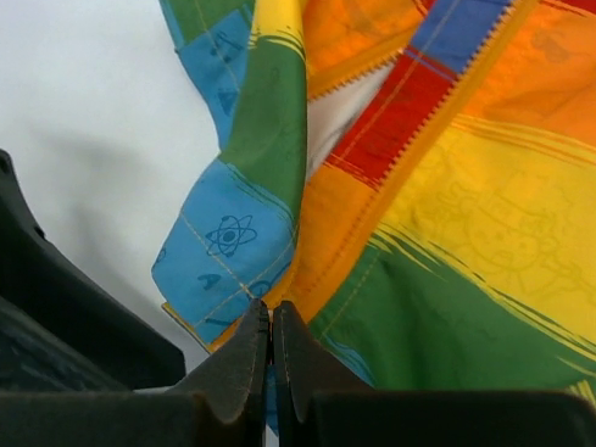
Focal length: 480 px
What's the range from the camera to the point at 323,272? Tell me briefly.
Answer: Depth: 7.7 inches.
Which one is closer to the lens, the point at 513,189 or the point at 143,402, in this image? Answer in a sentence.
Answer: The point at 143,402 is nearer the lens.
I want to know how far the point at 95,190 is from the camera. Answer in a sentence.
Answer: The depth is 11.4 inches.
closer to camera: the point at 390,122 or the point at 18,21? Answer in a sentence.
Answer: That's the point at 390,122.
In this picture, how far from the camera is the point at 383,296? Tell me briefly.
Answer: Approximately 7.3 inches.
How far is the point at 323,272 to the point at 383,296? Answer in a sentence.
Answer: I'd say 1.0 inches.
